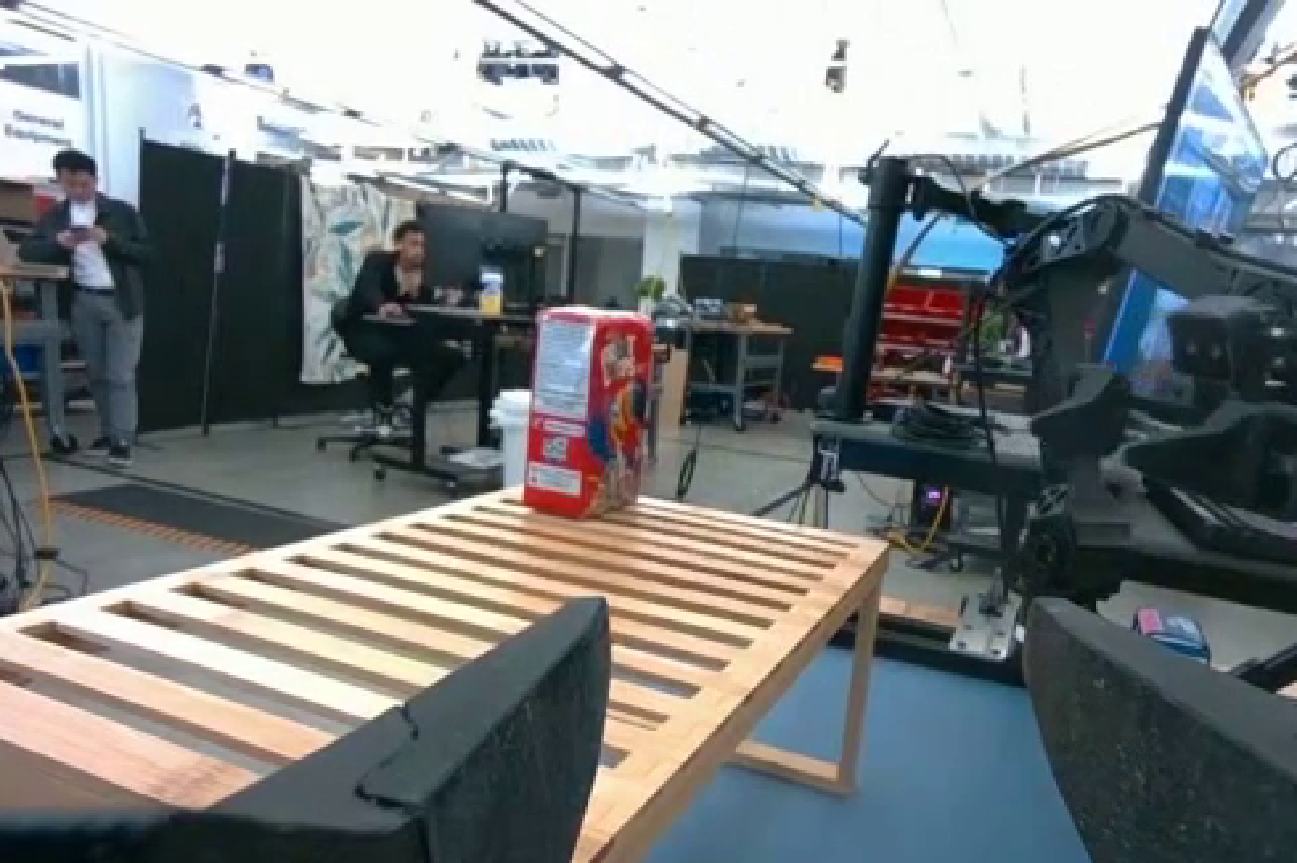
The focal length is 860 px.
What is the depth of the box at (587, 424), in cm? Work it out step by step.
Real span ≈ 12.1 cm
Opposite edges: (580, 517), (597, 312)
Span in pixels = √((597 − 580)² + (517 − 312)²) = 206 px
Distance = focal length × real span ÷ span in pixels = 860 × 12.1 ÷ 206 = 50.5 cm
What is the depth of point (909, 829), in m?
0.52
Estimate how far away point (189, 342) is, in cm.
467.6
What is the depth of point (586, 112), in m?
5.08
